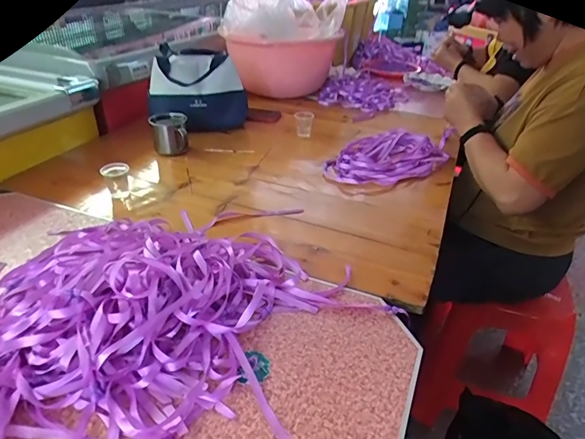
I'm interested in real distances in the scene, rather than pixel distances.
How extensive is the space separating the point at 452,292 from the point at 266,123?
2.166 ft

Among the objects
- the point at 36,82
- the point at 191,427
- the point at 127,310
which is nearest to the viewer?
the point at 191,427

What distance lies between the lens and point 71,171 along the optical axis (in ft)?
2.95

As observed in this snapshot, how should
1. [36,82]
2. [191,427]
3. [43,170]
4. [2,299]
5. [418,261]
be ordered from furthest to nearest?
[36,82] → [43,170] → [418,261] → [2,299] → [191,427]

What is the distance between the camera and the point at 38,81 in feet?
3.26

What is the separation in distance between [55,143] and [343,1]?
1034mm

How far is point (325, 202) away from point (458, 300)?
442 mm

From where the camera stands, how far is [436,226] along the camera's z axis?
2.454 feet

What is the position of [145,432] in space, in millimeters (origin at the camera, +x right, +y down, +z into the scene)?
(-144, 208, 410)

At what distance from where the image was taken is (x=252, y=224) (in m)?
0.73

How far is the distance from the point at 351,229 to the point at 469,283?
40.4cm

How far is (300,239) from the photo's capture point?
0.70m

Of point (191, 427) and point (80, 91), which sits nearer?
point (191, 427)

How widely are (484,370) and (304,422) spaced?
118.3 centimetres

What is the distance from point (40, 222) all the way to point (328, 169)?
56.4cm

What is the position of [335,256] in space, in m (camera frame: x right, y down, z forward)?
(0.069, 0.059, 0.669)

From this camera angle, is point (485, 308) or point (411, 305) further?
point (485, 308)

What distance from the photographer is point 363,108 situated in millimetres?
1321

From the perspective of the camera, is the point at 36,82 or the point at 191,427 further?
the point at 36,82

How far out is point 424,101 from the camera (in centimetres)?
144.1

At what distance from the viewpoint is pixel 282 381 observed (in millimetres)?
472

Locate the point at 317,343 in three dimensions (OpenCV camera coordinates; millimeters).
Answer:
(31, 153, 518)

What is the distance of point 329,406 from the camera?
17.65 inches
